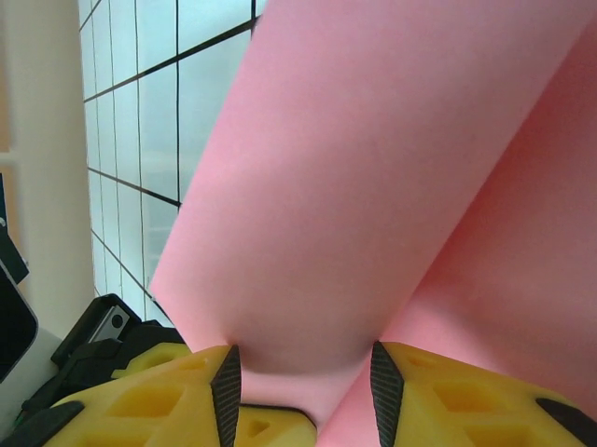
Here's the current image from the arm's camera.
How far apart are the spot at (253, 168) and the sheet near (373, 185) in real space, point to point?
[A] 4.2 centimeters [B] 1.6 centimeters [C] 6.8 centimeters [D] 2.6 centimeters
D
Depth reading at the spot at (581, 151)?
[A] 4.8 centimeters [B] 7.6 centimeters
B
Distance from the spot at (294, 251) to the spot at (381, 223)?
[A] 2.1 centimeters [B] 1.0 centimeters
A
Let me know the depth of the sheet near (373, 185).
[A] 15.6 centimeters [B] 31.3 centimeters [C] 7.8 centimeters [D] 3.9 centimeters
C
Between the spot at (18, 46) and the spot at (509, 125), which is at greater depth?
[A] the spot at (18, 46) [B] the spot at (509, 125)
A
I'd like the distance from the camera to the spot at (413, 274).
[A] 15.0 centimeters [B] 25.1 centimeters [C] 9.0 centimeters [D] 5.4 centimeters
C
